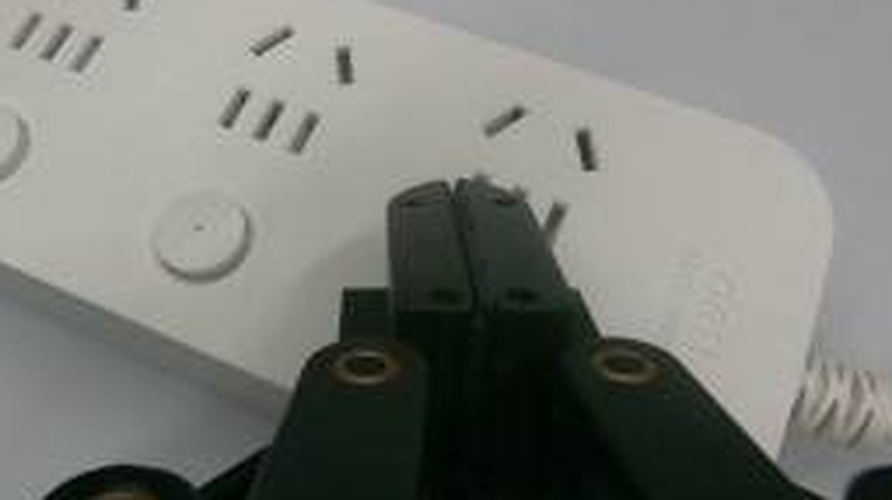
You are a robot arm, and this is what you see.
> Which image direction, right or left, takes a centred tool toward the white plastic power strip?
Left.
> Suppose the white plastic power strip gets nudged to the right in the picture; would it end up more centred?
Yes.
